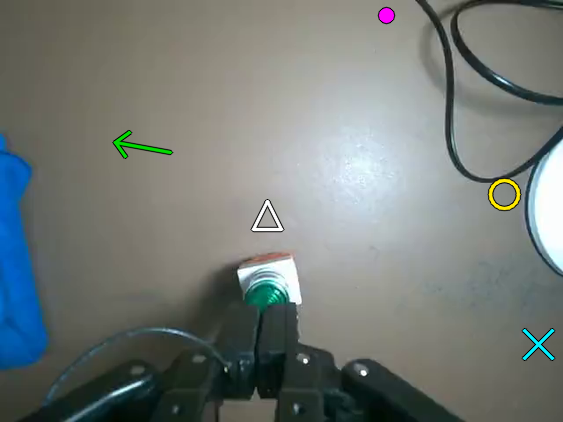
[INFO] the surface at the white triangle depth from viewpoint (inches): 10.2
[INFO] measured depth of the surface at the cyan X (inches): 10.7
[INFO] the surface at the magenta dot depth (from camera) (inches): 9.8
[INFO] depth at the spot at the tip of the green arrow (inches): 10.0
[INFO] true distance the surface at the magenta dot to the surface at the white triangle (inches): 6.8
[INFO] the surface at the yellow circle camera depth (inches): 10.3
